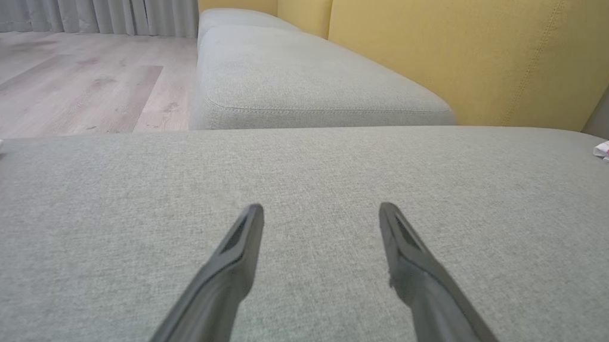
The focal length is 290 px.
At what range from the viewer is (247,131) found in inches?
12.37

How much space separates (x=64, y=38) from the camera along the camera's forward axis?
8.566ft

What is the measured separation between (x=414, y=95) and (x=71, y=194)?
626mm

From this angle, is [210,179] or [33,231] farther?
[210,179]

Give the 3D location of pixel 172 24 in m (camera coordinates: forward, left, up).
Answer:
(3.136, 1.357, 1.511)

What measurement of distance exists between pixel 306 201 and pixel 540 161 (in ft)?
0.892

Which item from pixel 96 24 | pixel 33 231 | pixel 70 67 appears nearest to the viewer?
pixel 33 231

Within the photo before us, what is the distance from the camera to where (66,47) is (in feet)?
7.558

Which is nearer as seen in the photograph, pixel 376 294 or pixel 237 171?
pixel 376 294

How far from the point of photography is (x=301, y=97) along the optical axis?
1.790 feet

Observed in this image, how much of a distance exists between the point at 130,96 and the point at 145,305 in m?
1.633

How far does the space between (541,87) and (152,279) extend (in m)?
0.743

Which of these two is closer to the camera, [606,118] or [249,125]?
[249,125]

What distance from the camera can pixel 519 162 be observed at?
28.3 cm

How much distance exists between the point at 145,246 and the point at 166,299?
0.123ft

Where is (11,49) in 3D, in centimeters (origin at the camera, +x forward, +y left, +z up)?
(214.2, 210.9, 88.1)

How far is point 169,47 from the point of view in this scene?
8.670 feet

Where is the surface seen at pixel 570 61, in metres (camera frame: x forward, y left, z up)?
(0.550, -0.531, 0.222)

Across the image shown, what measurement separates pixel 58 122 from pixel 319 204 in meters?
1.402

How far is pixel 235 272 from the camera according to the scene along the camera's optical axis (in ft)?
0.250

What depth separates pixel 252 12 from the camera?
87.30 inches

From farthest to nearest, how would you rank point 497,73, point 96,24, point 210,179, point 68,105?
point 96,24, point 68,105, point 497,73, point 210,179

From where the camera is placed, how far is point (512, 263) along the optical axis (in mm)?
158
